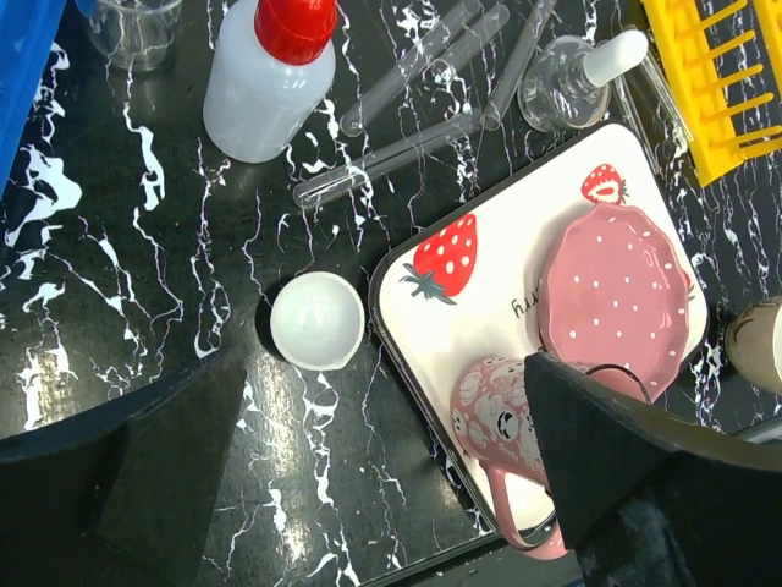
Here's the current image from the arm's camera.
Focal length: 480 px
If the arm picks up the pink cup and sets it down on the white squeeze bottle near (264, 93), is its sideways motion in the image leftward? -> yes
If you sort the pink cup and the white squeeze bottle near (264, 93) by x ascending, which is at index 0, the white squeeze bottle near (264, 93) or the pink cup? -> the white squeeze bottle
